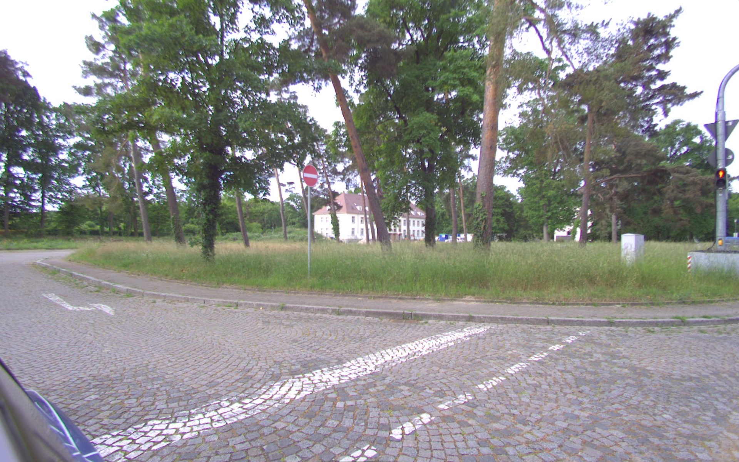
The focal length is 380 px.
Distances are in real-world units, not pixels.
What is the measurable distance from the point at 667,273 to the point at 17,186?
8792 centimetres

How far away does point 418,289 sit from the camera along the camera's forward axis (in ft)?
30.2

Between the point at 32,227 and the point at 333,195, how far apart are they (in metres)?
54.7

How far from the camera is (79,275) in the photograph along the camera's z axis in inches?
578

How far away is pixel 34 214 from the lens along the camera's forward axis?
6605 centimetres

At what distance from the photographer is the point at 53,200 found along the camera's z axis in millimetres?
70433

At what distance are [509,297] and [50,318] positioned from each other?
912 cm

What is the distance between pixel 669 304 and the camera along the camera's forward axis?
28.4 ft

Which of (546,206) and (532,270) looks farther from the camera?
(546,206)

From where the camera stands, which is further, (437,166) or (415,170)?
(437,166)

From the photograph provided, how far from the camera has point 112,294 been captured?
10755 millimetres

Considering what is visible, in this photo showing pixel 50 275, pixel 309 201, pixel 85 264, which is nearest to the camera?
pixel 50 275

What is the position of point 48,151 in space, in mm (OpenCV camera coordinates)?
(-53642, -12871, 65333)

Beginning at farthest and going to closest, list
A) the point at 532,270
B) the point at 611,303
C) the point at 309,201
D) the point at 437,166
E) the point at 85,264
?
the point at 309,201 → the point at 437,166 → the point at 85,264 → the point at 532,270 → the point at 611,303

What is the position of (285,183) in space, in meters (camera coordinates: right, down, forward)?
(-11.52, -6.58, 56.66)

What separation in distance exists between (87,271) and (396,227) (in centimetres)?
1534

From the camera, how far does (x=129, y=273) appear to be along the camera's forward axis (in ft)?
48.0

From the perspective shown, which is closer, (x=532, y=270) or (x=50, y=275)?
(x=532, y=270)

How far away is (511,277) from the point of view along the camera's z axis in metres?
9.27

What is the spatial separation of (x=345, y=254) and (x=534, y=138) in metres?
8.35

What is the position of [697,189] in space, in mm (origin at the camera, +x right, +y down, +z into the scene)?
(18300, -2120, 21051)

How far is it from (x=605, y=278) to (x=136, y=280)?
45.6 feet

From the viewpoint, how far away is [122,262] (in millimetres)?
15896
